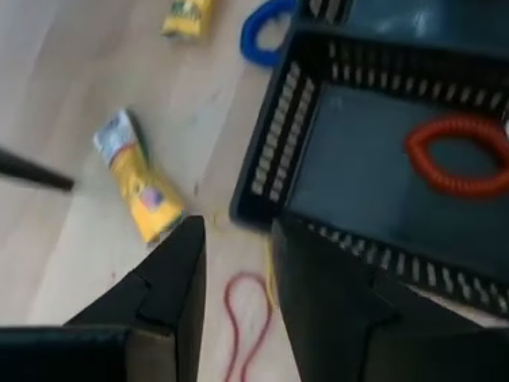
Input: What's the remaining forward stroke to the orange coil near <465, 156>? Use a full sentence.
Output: The remaining forward travel before the fingers are even with the orange coil near <465, 156> is 123 mm.
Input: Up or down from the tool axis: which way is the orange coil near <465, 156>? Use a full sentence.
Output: For pointing at the orange coil near <465, 156>, the required vertical shift in the gripper frame is down.
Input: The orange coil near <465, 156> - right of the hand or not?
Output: Yes
